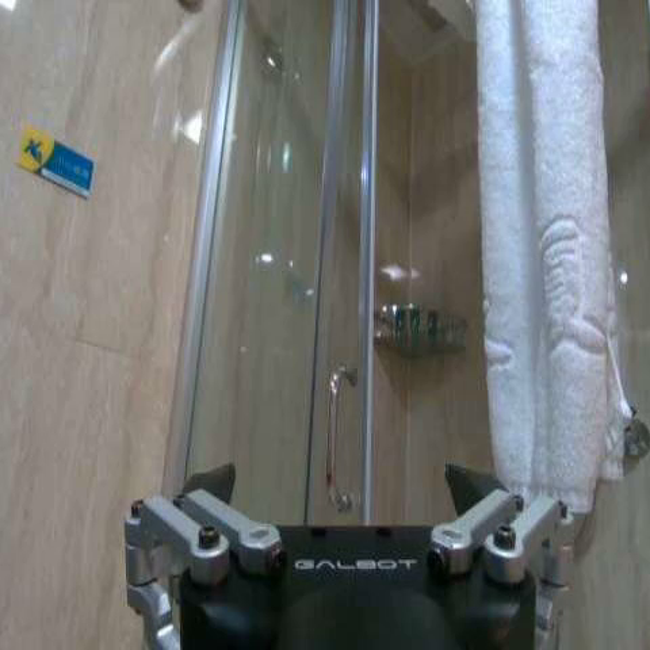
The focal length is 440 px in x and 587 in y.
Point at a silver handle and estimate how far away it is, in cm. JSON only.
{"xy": [343, 501], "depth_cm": 59.6}
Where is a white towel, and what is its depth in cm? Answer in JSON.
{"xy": [559, 412], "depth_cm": 41.7}
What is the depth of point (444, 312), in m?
1.404
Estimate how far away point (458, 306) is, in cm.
138.6
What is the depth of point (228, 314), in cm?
95.6
